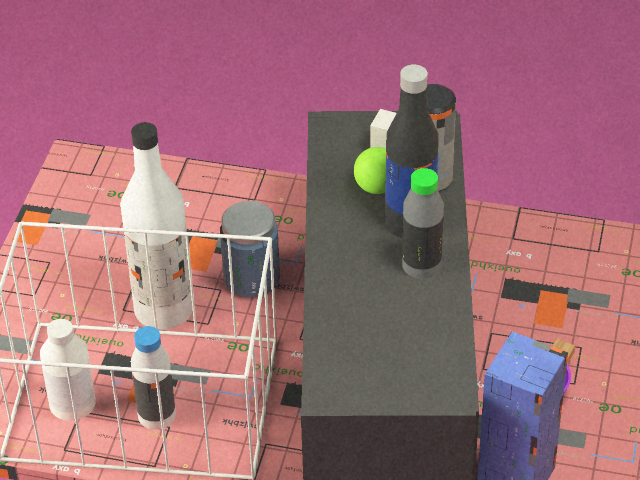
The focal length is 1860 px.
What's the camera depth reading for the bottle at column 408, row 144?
211 cm.
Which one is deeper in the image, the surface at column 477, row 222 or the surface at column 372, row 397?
The surface at column 477, row 222.
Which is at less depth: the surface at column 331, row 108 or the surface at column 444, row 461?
The surface at column 444, row 461.
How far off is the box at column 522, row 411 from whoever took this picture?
203 cm.
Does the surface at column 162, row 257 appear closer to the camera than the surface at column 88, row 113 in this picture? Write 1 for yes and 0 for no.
1
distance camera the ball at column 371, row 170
223 cm.
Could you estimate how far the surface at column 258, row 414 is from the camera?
218 cm.
